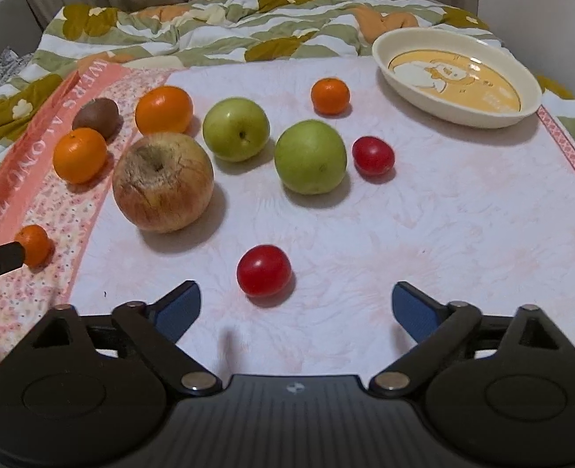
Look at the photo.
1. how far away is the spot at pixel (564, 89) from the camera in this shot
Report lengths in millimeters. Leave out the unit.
439
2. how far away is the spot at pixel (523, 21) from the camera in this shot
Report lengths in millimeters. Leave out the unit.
733
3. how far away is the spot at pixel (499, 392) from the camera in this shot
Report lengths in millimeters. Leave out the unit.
48
